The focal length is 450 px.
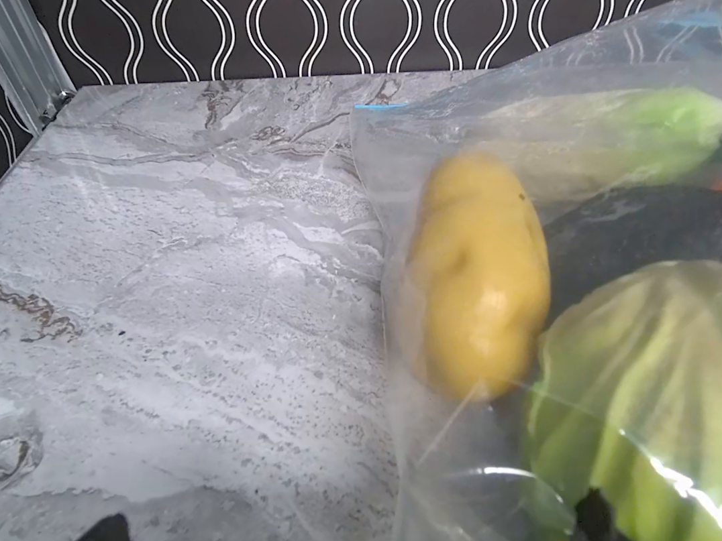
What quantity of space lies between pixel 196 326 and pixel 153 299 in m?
0.030

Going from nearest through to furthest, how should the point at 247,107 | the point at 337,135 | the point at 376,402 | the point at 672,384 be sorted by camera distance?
the point at 672,384, the point at 376,402, the point at 337,135, the point at 247,107

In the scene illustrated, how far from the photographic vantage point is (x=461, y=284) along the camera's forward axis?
14.8 centimetres

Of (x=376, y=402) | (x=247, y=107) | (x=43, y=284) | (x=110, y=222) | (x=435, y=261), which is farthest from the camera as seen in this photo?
(x=247, y=107)

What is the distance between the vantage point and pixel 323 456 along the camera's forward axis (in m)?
0.167

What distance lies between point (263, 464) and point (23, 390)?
0.112 metres

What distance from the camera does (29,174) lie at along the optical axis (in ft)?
0.975

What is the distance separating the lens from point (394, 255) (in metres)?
0.237

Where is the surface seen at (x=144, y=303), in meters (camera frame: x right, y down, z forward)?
(-0.107, 0.015, 0.220)

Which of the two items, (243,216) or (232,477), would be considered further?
(243,216)

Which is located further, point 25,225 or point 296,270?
point 25,225

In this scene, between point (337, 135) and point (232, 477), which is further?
point (337, 135)

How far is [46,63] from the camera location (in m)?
0.400

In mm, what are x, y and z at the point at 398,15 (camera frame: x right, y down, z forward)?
(33, -206, 399)

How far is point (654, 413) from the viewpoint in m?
0.100

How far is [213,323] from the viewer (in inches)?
8.30

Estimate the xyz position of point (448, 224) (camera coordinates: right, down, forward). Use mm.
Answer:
(30, -15, 158)

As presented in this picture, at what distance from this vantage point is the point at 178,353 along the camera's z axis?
0.655 feet

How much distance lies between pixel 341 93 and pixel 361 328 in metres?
0.219

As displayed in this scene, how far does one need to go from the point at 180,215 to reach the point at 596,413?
23.5 centimetres

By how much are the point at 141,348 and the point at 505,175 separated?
170 millimetres

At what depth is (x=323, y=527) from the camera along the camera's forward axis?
0.494 ft

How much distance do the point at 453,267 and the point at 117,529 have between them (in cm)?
11.3
